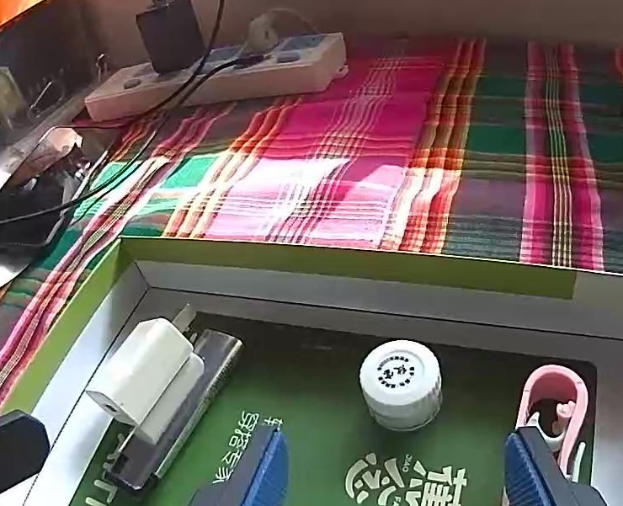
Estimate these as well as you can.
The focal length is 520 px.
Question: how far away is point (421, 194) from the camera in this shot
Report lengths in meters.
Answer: 0.267 m

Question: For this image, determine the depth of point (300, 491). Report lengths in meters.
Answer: 0.163 m

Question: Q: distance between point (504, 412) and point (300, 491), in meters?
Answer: 0.076 m

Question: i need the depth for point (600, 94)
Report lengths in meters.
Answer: 0.322 m

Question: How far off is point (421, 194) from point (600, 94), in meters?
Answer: 0.181 m

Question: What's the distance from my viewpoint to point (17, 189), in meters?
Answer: 0.356 m

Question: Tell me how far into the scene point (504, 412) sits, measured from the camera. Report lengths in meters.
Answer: 0.165 m

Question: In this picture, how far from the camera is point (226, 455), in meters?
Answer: 0.180 m

